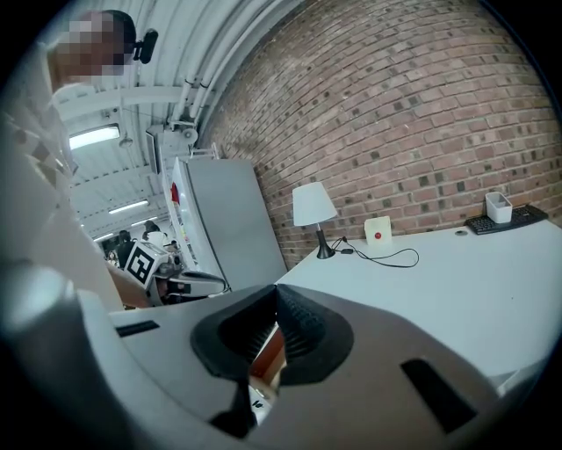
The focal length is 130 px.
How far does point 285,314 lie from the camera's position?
0.293ft

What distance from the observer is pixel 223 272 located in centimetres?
73.1

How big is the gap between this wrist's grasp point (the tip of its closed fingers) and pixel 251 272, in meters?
0.839

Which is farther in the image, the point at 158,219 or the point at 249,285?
the point at 158,219

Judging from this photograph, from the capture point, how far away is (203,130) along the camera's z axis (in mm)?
1647

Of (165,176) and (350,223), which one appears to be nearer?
(350,223)

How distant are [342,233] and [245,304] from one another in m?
0.788

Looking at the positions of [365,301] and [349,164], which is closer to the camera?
[365,301]

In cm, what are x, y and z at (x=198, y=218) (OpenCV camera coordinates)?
(-46.3, -1.6, 68.6)

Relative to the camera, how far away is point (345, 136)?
0.572m

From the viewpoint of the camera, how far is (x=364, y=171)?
571mm

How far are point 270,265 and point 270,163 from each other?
0.785m

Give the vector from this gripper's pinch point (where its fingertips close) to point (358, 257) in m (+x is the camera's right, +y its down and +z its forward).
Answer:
(0.343, 0.105, 0.403)

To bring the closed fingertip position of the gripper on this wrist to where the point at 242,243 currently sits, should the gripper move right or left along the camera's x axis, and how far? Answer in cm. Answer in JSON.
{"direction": "left", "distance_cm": 24.3}

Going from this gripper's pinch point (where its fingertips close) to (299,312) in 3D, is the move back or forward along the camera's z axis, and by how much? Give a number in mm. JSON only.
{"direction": "back", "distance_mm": 31}

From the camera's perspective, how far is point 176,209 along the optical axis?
0.945 metres

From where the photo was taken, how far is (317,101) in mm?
586

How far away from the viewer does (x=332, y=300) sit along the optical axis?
0.077m

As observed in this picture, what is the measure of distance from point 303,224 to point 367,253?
1.028 feet

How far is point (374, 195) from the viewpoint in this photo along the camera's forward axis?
572mm

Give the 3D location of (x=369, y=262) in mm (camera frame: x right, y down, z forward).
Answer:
(346, 160, 447)

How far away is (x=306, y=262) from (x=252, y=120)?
1159mm

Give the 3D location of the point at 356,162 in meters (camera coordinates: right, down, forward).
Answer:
(0.385, -0.297, 0.580)

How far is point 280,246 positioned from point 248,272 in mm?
418

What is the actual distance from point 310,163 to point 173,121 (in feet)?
6.056

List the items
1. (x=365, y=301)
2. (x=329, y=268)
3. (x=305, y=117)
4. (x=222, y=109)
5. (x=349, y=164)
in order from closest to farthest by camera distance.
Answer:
(x=365, y=301)
(x=329, y=268)
(x=349, y=164)
(x=305, y=117)
(x=222, y=109)

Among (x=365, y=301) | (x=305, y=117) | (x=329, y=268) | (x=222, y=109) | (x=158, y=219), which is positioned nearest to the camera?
(x=365, y=301)
